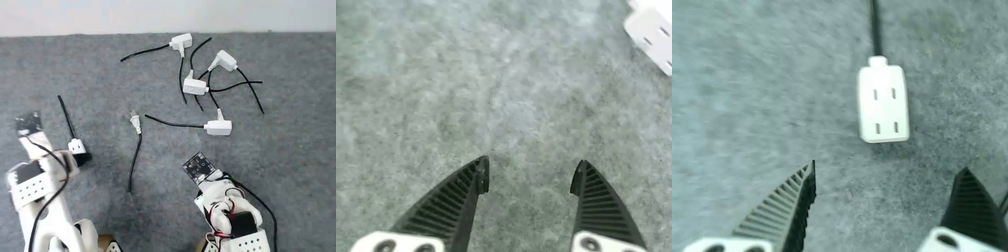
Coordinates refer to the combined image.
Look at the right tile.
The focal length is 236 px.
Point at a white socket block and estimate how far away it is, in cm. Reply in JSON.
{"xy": [883, 105], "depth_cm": 15.3}
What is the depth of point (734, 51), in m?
0.173
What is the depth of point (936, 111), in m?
0.175
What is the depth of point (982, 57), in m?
0.174
